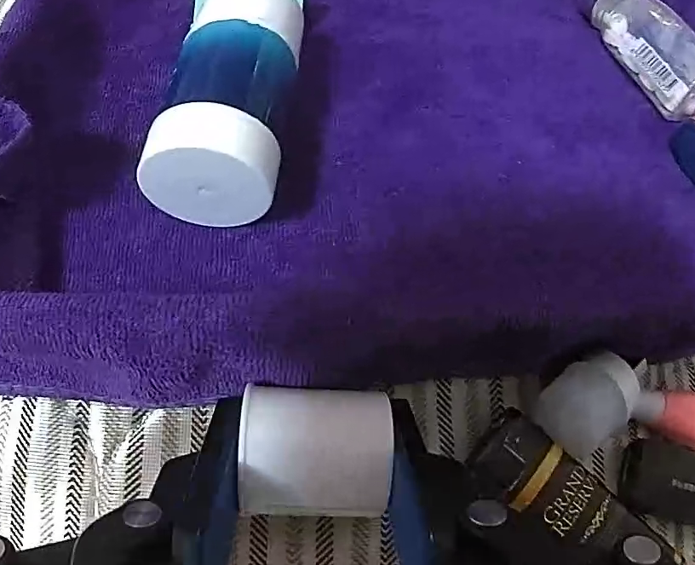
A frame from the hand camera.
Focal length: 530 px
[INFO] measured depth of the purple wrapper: Can't see any purple wrapper
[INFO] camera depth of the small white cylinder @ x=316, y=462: 9.8 cm
